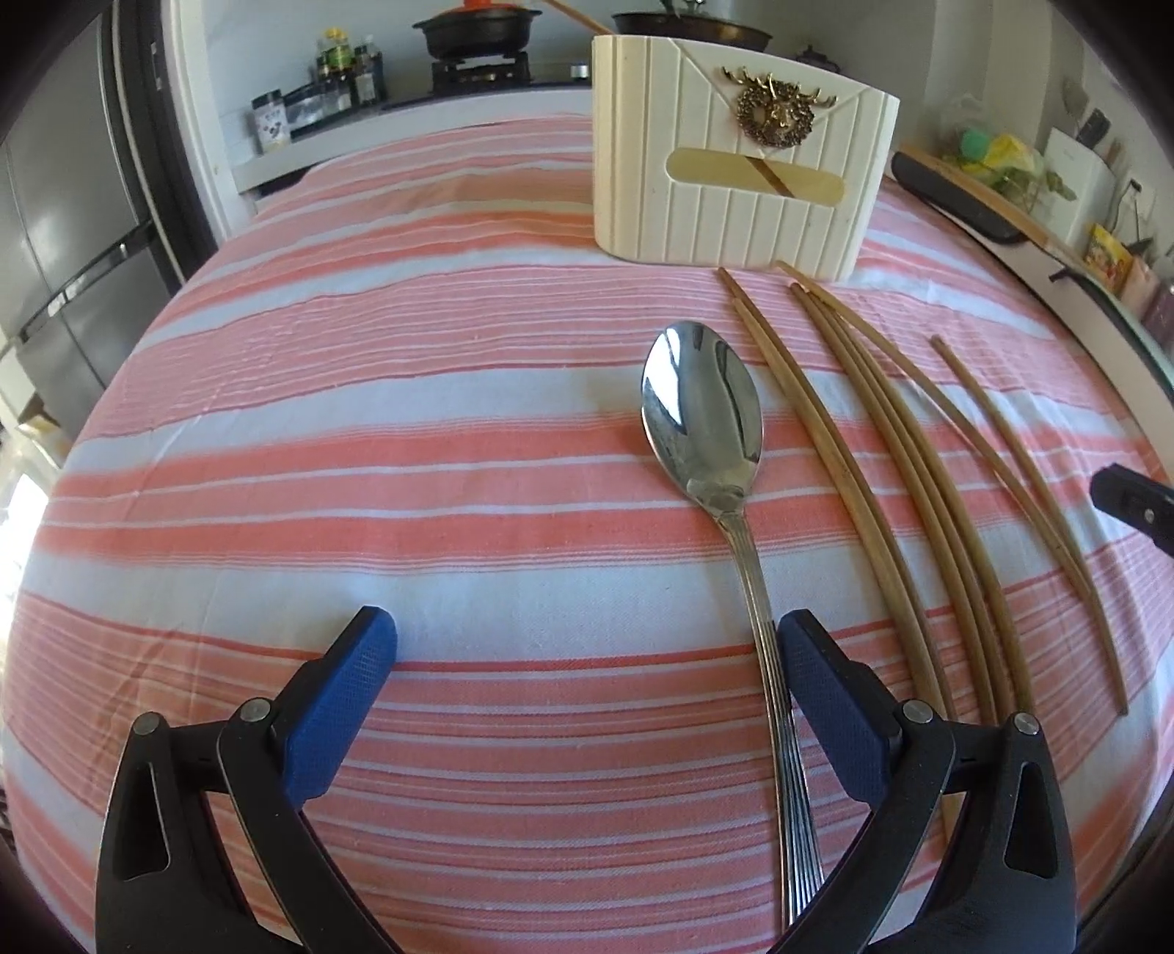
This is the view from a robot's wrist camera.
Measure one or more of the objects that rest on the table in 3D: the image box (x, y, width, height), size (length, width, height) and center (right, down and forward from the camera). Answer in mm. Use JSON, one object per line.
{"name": "silver metal spoon", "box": [641, 321, 182, 609], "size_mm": [186, 36, 22], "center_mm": [41, 32, 100]}

